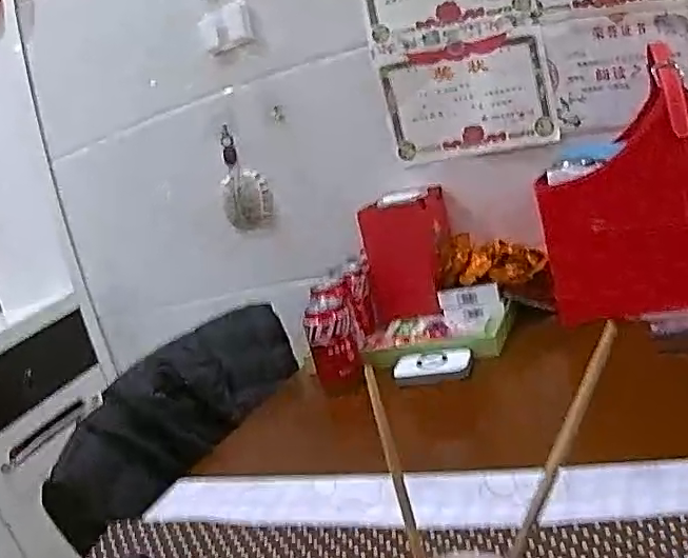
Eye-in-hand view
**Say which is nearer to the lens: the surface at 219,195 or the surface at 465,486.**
The surface at 465,486

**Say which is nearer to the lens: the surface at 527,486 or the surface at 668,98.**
The surface at 527,486

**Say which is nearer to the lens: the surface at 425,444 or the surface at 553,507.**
The surface at 553,507

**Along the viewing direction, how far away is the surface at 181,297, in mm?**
1375 mm

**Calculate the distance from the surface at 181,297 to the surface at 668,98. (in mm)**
1029 mm

